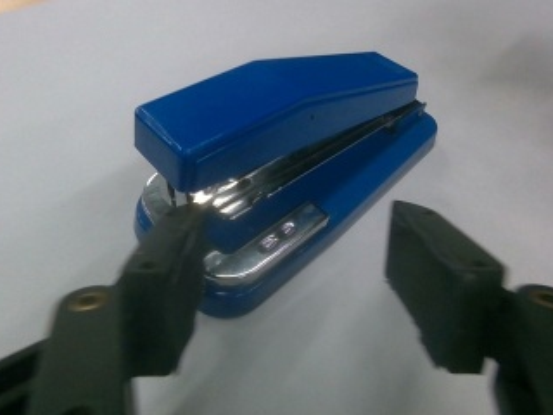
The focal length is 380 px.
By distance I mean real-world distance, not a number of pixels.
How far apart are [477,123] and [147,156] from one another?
0.175m

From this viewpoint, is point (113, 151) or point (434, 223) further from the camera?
point (113, 151)

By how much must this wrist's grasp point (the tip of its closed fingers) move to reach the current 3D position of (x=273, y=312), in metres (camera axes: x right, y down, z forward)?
(-0.006, 0.027, 0.008)

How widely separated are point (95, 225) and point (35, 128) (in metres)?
0.064

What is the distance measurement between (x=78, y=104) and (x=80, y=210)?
0.210ft

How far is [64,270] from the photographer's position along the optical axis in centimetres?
12.2

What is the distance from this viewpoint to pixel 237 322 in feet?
0.386

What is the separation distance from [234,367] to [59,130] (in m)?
0.127

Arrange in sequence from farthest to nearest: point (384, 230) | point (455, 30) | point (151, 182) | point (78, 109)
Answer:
point (455, 30), point (78, 109), point (384, 230), point (151, 182)

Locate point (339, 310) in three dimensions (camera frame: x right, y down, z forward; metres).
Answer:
(0.020, 0.034, 0.124)

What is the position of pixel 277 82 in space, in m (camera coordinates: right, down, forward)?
(0.000, -0.035, 0.103)

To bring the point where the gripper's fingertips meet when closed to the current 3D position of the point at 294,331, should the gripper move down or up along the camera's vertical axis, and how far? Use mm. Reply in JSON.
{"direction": "down", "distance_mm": 32}

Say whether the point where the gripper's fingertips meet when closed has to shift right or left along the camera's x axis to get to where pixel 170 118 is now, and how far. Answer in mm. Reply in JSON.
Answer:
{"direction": "left", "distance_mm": 30}

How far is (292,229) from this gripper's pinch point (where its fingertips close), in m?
0.011

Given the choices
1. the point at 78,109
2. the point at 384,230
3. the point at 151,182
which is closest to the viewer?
the point at 151,182

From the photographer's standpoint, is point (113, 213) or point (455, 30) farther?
point (455, 30)

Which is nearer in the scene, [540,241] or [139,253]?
[139,253]

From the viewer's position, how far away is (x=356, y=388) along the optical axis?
11.0 cm

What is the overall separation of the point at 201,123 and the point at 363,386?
87 mm

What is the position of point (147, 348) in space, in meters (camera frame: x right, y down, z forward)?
(-0.024, 0.026, 0.067)

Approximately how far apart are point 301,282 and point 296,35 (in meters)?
0.165

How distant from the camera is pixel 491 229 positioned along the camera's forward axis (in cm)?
15.1

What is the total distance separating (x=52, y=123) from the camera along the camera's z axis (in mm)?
163

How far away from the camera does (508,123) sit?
7.67 inches

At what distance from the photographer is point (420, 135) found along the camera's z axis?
16.7cm

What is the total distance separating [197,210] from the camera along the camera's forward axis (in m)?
0.090

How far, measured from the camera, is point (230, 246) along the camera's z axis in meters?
0.115
